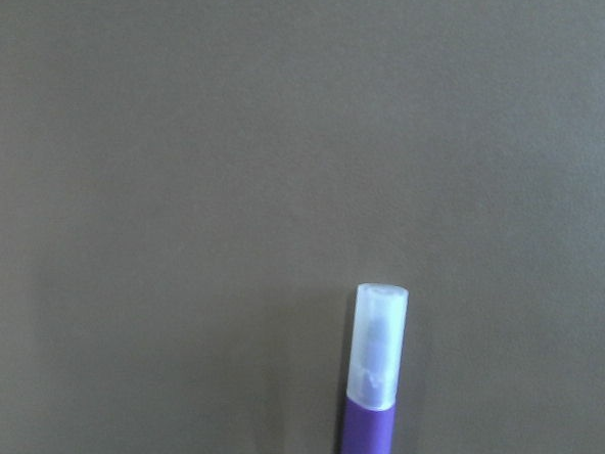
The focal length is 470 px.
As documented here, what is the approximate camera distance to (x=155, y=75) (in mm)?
141

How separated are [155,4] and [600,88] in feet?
0.449

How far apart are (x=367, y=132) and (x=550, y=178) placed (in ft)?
0.198

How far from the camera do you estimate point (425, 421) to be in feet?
0.516

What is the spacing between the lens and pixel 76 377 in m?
0.152

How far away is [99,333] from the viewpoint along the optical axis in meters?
0.150

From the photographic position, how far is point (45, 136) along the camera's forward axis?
142 millimetres

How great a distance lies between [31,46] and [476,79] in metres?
0.132

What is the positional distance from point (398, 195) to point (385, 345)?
46 mm

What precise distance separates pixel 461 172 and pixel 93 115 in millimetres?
113

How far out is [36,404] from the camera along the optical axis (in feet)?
0.500

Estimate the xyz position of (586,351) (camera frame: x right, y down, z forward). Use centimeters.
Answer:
(9.5, 4.2, 15.6)

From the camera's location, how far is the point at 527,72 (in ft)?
0.471

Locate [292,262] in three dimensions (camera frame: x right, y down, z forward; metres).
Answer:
(-0.003, 0.011, 0.149)

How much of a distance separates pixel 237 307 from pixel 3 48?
102 mm

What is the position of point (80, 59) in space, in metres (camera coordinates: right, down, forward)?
(-0.065, -0.049, 0.139)

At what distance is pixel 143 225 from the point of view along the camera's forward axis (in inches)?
5.75

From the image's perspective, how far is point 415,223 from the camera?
0.149 metres
